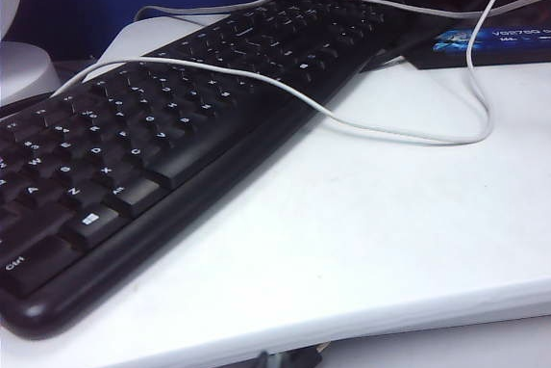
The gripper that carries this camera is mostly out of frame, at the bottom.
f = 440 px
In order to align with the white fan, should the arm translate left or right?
left
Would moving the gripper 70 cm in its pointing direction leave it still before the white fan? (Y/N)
N
